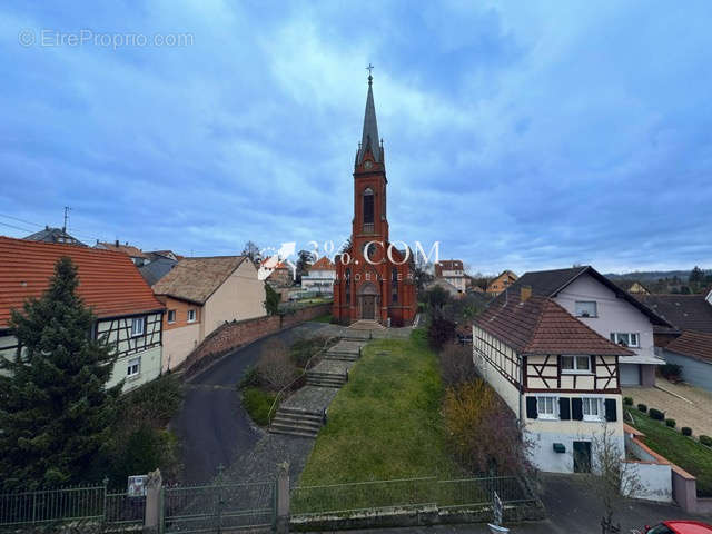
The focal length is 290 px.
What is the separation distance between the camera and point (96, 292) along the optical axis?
51.2 ft

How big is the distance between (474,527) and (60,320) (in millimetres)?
14937

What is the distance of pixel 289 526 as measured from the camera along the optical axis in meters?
8.85

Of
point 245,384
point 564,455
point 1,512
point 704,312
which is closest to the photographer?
point 1,512

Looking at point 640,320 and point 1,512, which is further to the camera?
point 640,320

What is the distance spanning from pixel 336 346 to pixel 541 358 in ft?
51.1

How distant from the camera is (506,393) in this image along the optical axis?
1486cm

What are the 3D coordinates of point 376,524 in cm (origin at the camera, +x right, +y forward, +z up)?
(64, 903, -799)

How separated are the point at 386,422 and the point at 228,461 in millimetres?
6940

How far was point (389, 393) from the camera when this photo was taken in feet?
53.6

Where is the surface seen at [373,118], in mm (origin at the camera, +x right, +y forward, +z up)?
(2169, 36625, 18682)

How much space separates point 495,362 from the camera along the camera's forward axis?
55.3ft

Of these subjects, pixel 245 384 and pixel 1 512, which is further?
pixel 245 384

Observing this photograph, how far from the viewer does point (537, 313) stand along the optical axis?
14336 mm

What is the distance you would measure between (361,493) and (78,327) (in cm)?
1096

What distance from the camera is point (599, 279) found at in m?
18.3

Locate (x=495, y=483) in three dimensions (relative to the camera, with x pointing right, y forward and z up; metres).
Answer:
(4.96, 10.34, -7.68)

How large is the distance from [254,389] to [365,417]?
6.74 metres

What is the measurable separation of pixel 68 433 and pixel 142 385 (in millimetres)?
8287

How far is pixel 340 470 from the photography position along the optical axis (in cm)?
1110

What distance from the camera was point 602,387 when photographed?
1254cm

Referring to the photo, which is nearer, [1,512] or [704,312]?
[1,512]

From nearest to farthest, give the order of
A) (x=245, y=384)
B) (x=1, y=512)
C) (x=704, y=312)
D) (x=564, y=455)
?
(x=1, y=512)
(x=564, y=455)
(x=245, y=384)
(x=704, y=312)
